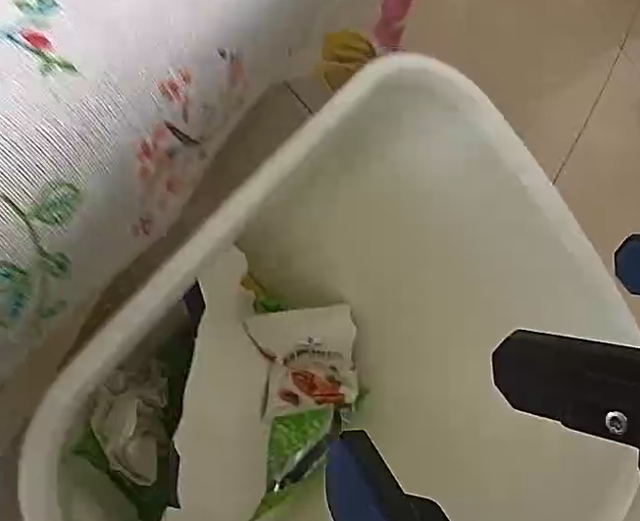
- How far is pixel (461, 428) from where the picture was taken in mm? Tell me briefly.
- 349 millimeters, roughly.
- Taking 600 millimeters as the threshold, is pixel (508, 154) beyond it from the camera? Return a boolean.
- False
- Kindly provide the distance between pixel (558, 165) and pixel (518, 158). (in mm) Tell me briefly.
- Around 537 millimeters, point to point.
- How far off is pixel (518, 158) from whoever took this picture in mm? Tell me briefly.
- Roughly 230 millimeters from the viewpoint.
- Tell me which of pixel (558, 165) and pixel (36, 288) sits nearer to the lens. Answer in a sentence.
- Pixel (36, 288) is nearer the lens.
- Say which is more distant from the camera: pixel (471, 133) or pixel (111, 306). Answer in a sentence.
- Pixel (471, 133), it's more distant.
